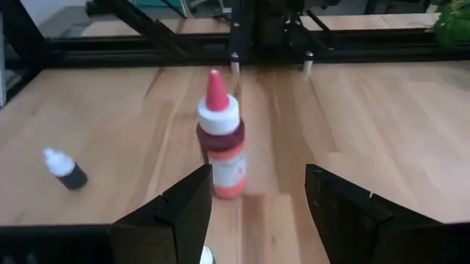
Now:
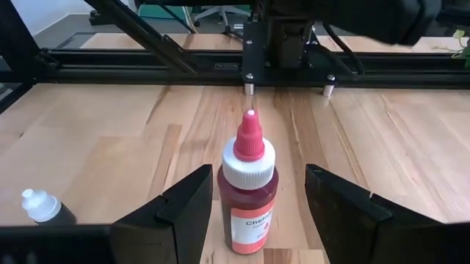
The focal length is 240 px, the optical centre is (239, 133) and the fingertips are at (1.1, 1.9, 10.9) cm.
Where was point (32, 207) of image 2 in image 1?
[53, 163]
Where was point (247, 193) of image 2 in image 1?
[218, 138]
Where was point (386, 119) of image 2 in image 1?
[360, 92]
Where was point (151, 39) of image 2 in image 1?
[145, 25]
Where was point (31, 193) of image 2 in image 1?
[51, 151]
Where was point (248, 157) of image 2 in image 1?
[217, 109]
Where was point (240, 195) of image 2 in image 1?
[213, 140]
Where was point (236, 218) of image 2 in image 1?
[213, 162]
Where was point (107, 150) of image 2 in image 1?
[109, 124]
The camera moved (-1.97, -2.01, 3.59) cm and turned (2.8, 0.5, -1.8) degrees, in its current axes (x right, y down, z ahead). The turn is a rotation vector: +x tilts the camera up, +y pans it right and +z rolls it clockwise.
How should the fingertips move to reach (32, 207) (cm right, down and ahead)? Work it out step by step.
Same point in image 1: (53, 163)
Lens distortion: small
Corrected for the turn = (53, 163) rotated by (-2.8, -0.5, 1.8) degrees = (47, 169)
Shift in y = 169 - 207 = -38 px
Pixels from centre = 169 - 133 = 36 px
Depth = (focal length * move down - pixels from centre * move ahead) / shift = (240 * (-2.01) - 36 * 3.59) / (-38) = (-482.4 - 129.24) / (-38) = -611.64 / (-38) = 16.1 cm
Right of the camera: about -14.1 cm
Down from the camera: about 5.1 cm
Offset = (right, down, depth) - fingertips = (-14.1, 5.1, 16.1) - (1.1, 1.9, 10.9) = (-15.2, 3.2, 5.2) cm
Would closing now pinch that exact spot? no
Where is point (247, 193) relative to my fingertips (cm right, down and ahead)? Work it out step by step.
Same point in image 1: (218, 138)
Lens distortion: small
Corrected for the turn = (218, 138) rotated by (-2.8, -0.5, 1.8) degrees = (216, 149)
Shift in y = 149 - 193 = -44 px
Pixels from centre = 149 - 133 = 16 px
Depth = (focal length * move down - pixels from centre * move ahead) / shift = (240 * (-2.01) - 16 * 3.59) / (-44) = (-482.4 - 57.44) / (-44) = -539.84 / (-44) = 12.3 cm
Right of the camera = (x - centre x) * depth / focal length = (247 - 239) * 12.3 / 240 = 0.4 cm
Down from the camera = (y - centre y) * depth / focal length = (193 - 133) * 12.3 / 240 = 3.1 cm
Offset = (right, down, depth) - fingertips = (0.4, 3.1, 12.3) - (1.1, 1.9, 10.9) = (-0.7, 1.2, 1.4) cm
Would closing now pinch that exact spot? maybe
